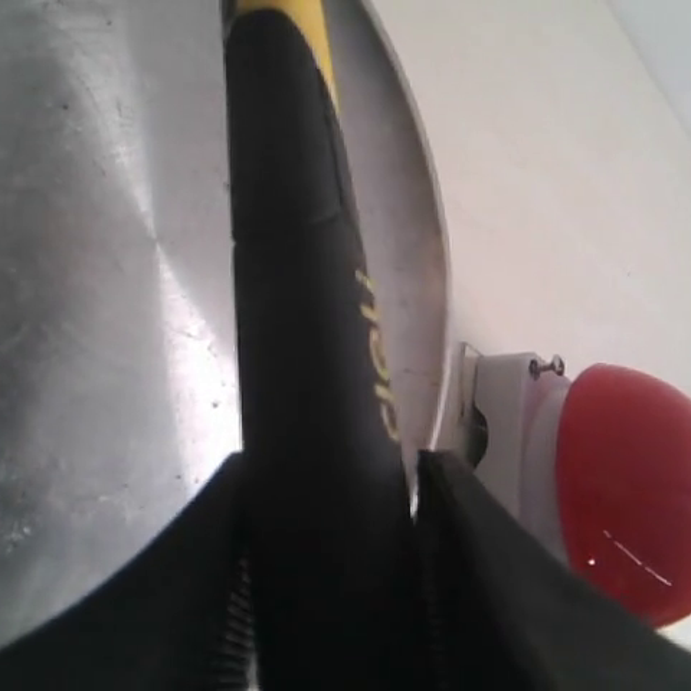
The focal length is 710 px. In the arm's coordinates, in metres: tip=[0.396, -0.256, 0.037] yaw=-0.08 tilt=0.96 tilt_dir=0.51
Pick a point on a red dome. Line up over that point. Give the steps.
Red dome: at (652, 510)
Going straight down, the gripper lands at: (155, 477)
Error right in the picture ≈ 0.140 m
Error up in the picture ≈ -0.017 m
Picture right, in the arm's axes = (cos(yaw), sin(yaw)) = (cos(-0.08), sin(-0.08)) = (0.997, -0.080)
Picture up, in the arm's axes = (-sin(yaw), cos(yaw)) = (0.080, 0.997)
Move = error right * picture right + error up * picture up = 0.140 * (0.997, -0.080) + (-0.017) * (0.080, 0.997) = (0.138, -0.028) m
Goal = tip + move = (0.396, -0.256) + (0.138, -0.028) = (0.534, -0.284) m
Distance to move = sqrt(0.138^2 + (-0.028)^2) = 0.141 m
Lined up before the move (within 0.02 m)? 0.141 >= 0.02, so no
